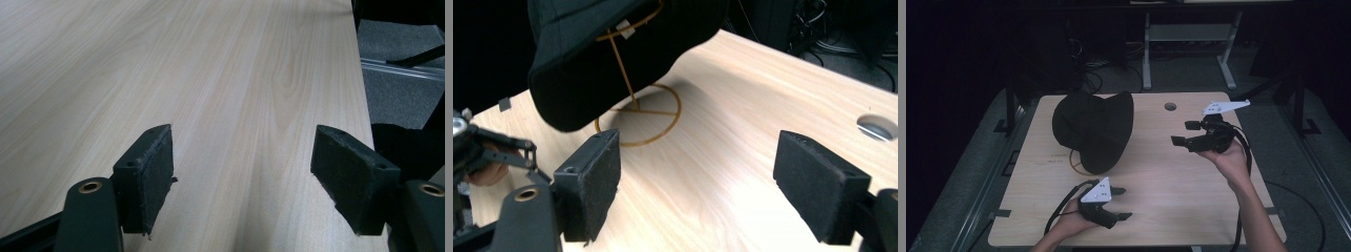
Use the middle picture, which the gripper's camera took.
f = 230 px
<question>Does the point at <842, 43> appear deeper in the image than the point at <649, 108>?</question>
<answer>yep</answer>
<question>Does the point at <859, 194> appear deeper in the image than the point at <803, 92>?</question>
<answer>nope</answer>
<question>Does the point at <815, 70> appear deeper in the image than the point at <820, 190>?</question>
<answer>yep</answer>
